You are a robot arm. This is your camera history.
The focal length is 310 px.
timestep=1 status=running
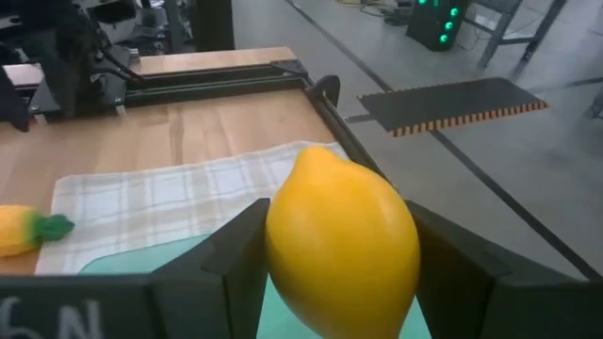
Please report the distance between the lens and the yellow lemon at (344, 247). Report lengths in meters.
0.07

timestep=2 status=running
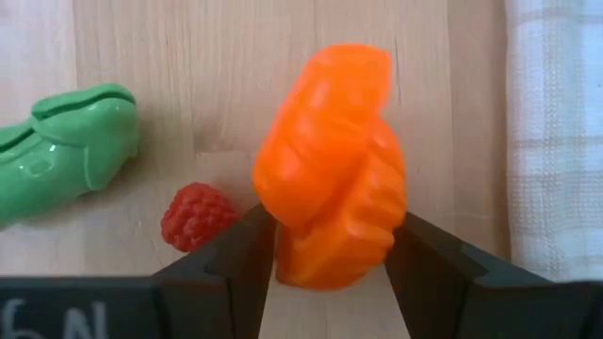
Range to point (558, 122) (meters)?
0.10

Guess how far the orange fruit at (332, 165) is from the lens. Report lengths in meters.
0.08

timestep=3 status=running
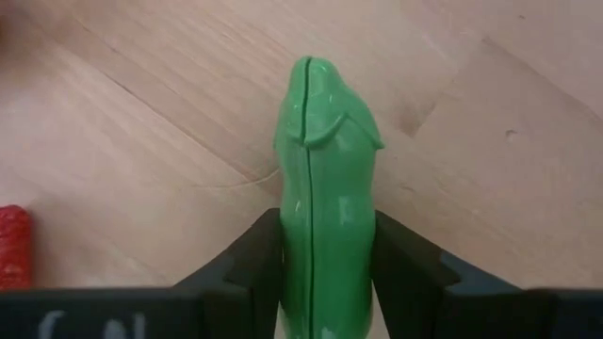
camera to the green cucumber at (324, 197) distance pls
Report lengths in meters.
0.09

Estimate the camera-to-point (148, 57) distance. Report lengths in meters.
0.12

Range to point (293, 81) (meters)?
0.10

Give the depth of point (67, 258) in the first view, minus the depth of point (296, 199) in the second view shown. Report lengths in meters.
0.22

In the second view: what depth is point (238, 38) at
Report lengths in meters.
0.12

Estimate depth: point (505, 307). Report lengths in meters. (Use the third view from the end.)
0.05

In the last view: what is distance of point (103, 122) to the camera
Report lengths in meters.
0.12

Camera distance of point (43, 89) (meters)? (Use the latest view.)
0.12

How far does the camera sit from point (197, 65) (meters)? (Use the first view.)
0.59

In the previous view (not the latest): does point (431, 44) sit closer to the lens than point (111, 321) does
No

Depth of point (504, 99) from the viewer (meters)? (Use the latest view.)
0.11

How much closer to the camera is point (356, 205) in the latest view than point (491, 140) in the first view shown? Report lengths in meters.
1.99

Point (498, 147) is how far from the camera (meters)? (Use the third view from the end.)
2.02

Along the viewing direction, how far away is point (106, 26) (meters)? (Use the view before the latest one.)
0.13

